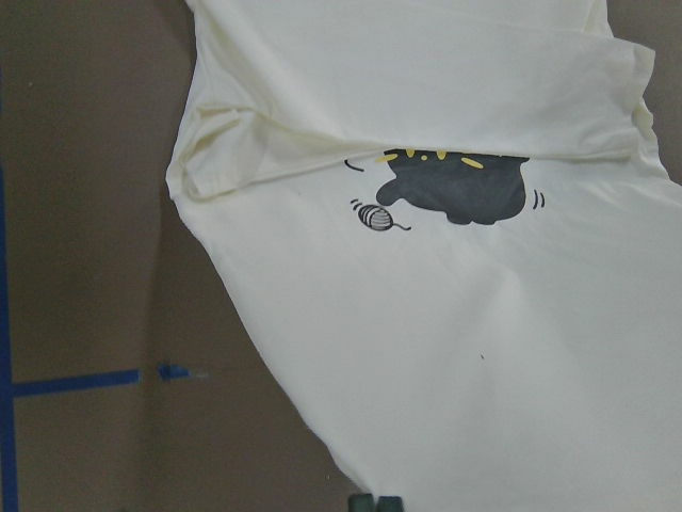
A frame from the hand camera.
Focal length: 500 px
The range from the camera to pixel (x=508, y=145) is 18.0 inches.
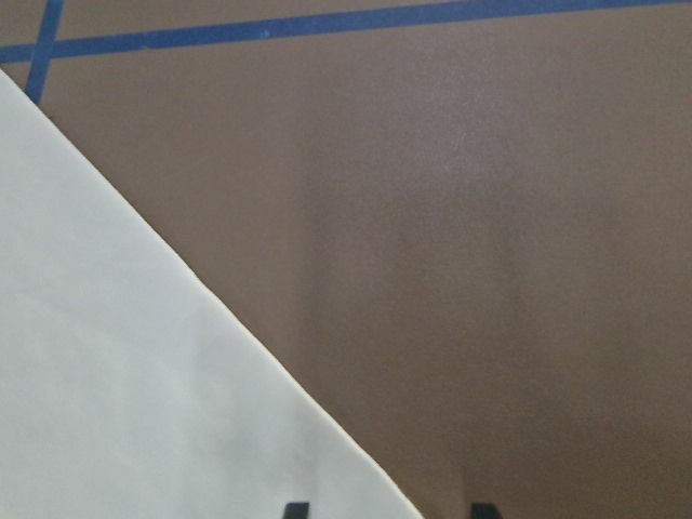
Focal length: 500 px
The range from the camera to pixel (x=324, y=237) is 7.5 inches.
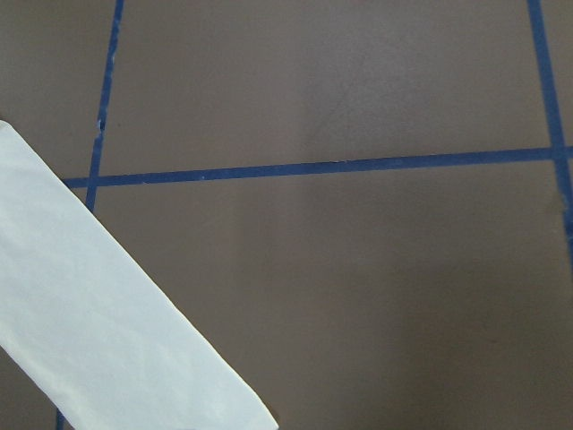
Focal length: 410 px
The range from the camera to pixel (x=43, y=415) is 13.7 inches.
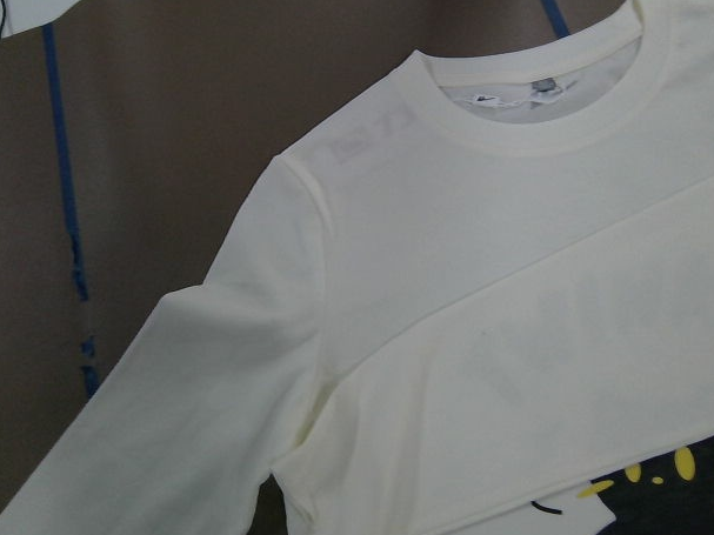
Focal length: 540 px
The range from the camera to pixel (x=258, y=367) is 14.6 inches.
